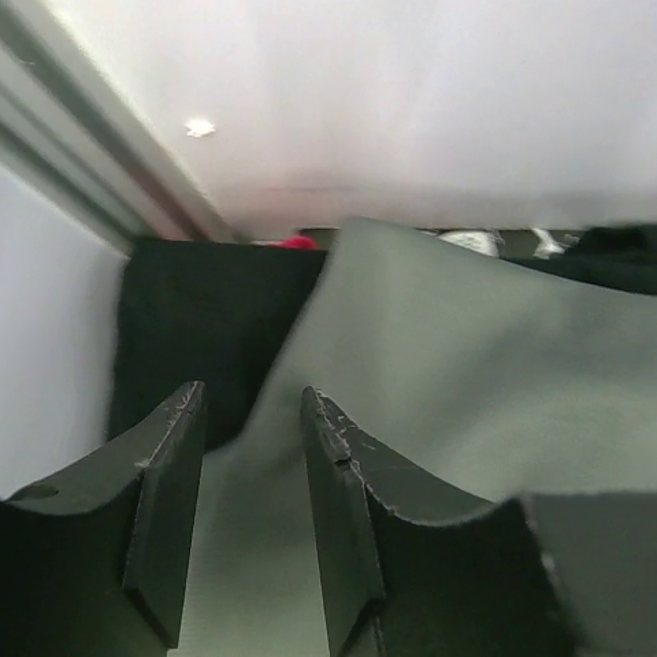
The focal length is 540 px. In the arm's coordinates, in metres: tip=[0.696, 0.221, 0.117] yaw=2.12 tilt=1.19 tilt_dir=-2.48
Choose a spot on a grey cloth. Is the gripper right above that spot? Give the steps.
Grey cloth: pixel (508, 377)
Where the gripper would land: (254, 404)
Error right in the image ≈ 0.070 m
Error up in the image ≈ 0.007 m
Image right, in the arm's axes = (cos(yaw), sin(yaw)) = (cos(2.12), sin(2.12)) = (-0.522, 0.853)
Image up, in the arm's axes = (-sin(yaw), cos(yaw)) = (-0.853, -0.522)
Move = error right · image right + error up · image up = 0.070 · (-0.522, 0.853) + 0.007 · (-0.853, -0.522) = (-0.043, 0.056) m
Target = tip + move = (0.696, 0.221) + (-0.043, 0.056) = (0.653, 0.277) m
Length of the move = √((-0.043)² + 0.056²) = 0.071 m
Lined up (within 0.02 m)? 0.071 ≥ 0.02, so no
